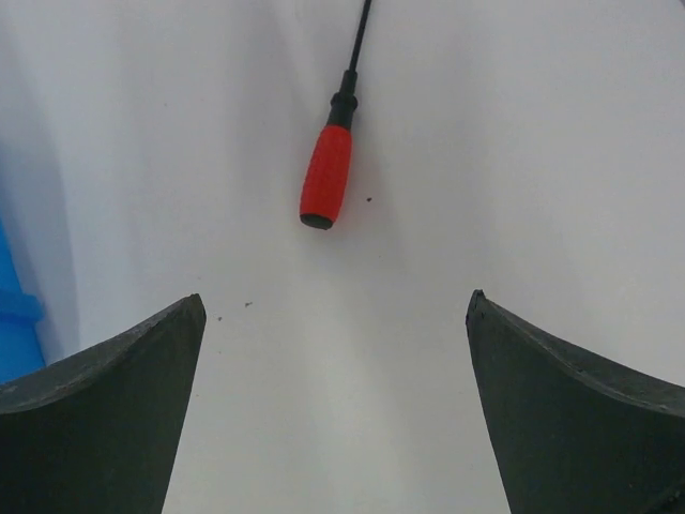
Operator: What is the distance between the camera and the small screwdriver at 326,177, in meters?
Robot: Approx. 0.244 meters.
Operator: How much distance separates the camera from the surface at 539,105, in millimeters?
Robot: Approx. 259 millimeters.
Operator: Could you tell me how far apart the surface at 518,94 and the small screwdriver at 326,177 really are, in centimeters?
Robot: Approx. 12.1 centimeters.
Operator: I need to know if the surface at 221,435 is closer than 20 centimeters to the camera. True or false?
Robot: False.
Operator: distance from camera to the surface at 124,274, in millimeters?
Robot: Approx. 276 millimeters.
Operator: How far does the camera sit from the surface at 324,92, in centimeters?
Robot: Approx. 28.3 centimeters.
